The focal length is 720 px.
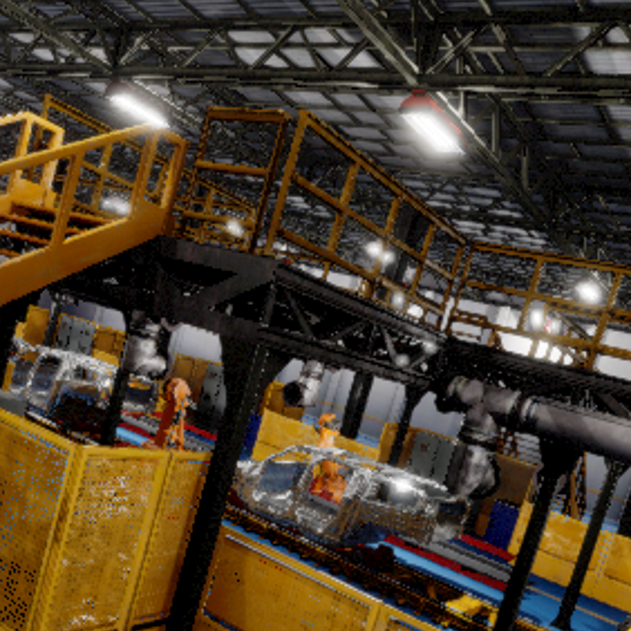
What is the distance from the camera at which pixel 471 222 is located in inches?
1000

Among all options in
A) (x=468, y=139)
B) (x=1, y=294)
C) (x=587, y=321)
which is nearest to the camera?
(x=1, y=294)

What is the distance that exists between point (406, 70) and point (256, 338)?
6780 millimetres

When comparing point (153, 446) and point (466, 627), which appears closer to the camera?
point (466, 627)

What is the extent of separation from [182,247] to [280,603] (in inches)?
145

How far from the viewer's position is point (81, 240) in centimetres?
694

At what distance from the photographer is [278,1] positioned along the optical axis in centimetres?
1372

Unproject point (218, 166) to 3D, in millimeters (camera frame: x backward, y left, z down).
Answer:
(-7431, 963, -1386)

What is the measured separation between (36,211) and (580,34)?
847cm

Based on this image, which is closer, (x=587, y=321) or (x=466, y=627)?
(x=466, y=627)

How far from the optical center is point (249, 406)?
6735mm

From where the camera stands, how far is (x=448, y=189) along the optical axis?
22181 millimetres

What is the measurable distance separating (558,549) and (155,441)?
9.58 meters

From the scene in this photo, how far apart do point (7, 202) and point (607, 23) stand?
840 cm

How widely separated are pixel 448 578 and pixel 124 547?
8.83 meters

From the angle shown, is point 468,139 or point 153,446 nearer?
point 153,446

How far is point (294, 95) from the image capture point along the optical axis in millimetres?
18183

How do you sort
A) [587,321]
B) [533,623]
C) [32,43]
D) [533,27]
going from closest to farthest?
[533,623] < [533,27] < [32,43] < [587,321]

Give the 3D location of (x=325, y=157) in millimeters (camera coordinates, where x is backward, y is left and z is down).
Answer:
(-22731, -295, -4492)

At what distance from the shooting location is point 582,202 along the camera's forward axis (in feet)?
59.8

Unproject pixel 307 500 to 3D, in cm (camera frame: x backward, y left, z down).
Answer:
(-1399, 16, 378)

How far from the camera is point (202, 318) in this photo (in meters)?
7.10

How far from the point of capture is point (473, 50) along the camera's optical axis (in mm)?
13153
